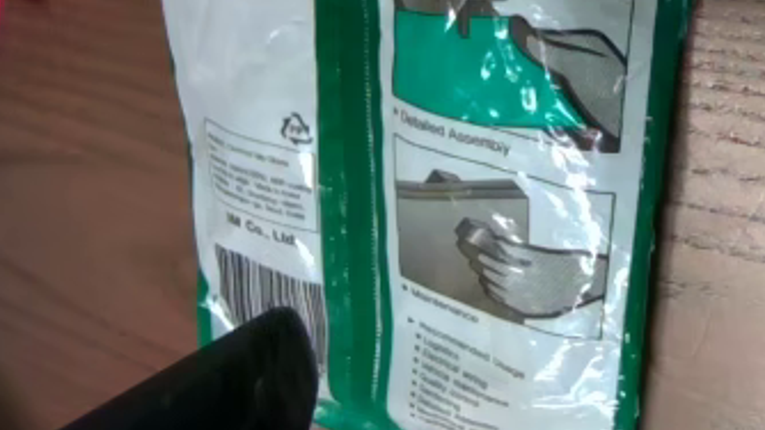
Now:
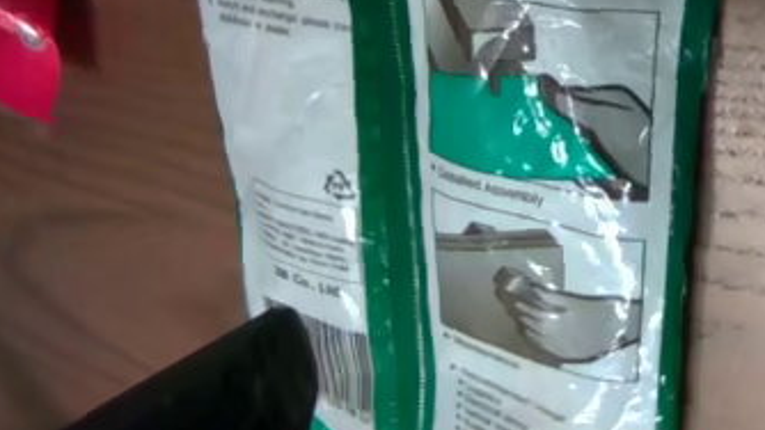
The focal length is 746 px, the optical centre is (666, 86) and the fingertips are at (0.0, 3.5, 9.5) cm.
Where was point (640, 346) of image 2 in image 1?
[605, 303]
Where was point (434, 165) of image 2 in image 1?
[396, 110]
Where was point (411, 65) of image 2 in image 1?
[375, 3]
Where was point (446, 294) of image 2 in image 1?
[405, 244]
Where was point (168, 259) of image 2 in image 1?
[114, 204]
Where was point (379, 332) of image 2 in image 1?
[335, 283]
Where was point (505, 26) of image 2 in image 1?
out of view
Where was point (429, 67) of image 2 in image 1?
[394, 5]
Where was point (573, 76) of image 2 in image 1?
[547, 18]
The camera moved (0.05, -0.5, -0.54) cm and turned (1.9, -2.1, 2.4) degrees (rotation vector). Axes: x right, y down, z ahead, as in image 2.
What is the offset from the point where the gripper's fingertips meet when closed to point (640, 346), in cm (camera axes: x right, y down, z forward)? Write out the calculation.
Same point in image 1: (605, 303)
Lens distortion: small
Corrected for the turn = (605, 303) rotated by (-1.9, 2.1, -2.4) degrees = (642, 331)
Parallax in y = 331 − 346 = -15 px
Pixels from centre = 331 − 86 = 245 px
Depth = (focal length × move down − pixels from centre × move ahead) / parallax = (746 × (-0.5) − 245 × (-0.54)) / (-15) = (-373 − (-132.3)) / (-15) = -240.7 / (-15) = 16.0 cm
Right of the camera = (x − centre x) × depth / focal length = (640 − 666) × 16.0 / 746 = -0.6 cm
Down from the camera = (y − centre y) × depth / focal length = (346 − 86) × 16.0 / 746 = 5.6 cm
From the fingertips = (right, down, depth) − fingertips = (-0.6, 5.6, 16.0) − (0.0, 3.5, 9.5) = (-0.6, 2.1, 6.5) cm
Between the fingers? no
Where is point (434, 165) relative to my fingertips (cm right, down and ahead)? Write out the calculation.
Same point in image 1: (396, 110)
Lens distortion: small
Corrected for the turn = (396, 110) rotated by (-1.9, 2.1, -2.4) degrees = (428, 145)
Parallax in y = 145 − 165 = -20 px
Pixels from centre = 145 − 86 = 59 px
Depth = (focal length × move down − pixels from centre × move ahead) / parallax = (746 × (-0.5) − 59 × (-0.54)) / (-20) = (-373 − (-31.86)) / (-20) = -341.14 / (-20) = 17.1 cm
Right of the camera = (x − centre x) × depth / focal length = (434 − 666) × 17.1 / 746 = -5.3 cm
Down from the camera = (y − centre y) × depth / focal length = (165 − 86) × 17.1 / 746 = 1.8 cm
From the fingertips = (right, down, depth) − fingertips = (-5.3, 1.8, 17.1) − (0.0, 3.5, 9.5) = (-5.3, -1.7, 7.6) cm
Between the fingers? no
